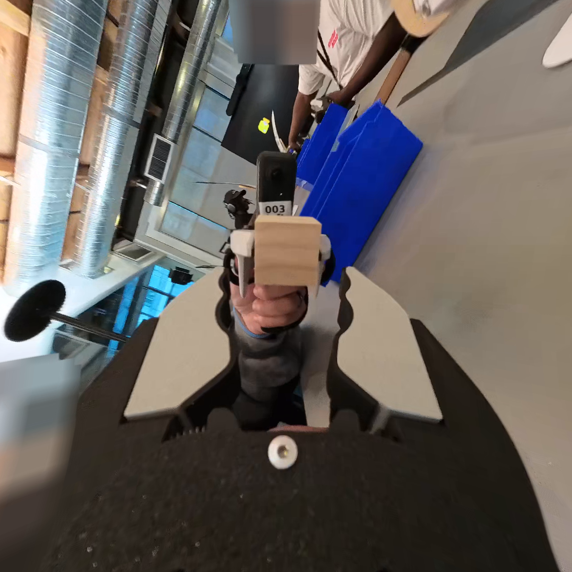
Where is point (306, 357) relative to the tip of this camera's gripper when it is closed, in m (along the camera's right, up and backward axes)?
(0.040, -0.146, -0.317)

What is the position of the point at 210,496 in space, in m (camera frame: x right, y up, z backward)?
(-0.014, -0.038, -0.043)

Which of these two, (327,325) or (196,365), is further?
(327,325)

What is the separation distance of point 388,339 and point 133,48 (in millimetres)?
3810

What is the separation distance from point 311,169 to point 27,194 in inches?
113.24

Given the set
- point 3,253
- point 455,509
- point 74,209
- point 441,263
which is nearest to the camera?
point 455,509

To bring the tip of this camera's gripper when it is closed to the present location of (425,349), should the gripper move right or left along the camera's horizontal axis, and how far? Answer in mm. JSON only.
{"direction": "right", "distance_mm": 46}

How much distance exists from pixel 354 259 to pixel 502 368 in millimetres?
291

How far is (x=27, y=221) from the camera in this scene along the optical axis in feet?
7.685

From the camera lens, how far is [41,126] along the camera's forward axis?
2.066 metres

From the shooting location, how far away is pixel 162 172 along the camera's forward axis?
4.067 meters

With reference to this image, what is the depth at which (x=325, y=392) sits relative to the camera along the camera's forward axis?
1.149 ft

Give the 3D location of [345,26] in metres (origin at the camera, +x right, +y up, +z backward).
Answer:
(0.230, 1.007, -0.933)

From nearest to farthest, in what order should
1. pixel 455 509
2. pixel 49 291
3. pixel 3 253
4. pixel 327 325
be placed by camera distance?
pixel 455 509, pixel 327 325, pixel 49 291, pixel 3 253

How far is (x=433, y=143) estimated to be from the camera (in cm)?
36.7

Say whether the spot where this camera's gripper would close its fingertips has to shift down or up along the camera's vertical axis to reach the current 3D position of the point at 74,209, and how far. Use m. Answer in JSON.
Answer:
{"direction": "up", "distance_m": 1.101}

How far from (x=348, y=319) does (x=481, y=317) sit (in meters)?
0.162

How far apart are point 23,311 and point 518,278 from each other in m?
1.991

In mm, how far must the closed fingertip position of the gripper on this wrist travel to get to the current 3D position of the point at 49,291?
1974

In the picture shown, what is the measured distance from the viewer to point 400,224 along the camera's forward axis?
1.157 ft

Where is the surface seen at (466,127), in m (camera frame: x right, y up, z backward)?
(0.231, 0.203, -0.307)

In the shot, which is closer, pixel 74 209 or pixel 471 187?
pixel 471 187

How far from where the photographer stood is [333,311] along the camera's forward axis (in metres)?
0.435

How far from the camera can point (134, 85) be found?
103.98 inches

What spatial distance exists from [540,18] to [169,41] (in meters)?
5.280

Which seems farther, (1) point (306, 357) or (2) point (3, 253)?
(2) point (3, 253)

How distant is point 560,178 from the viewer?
0.588 feet
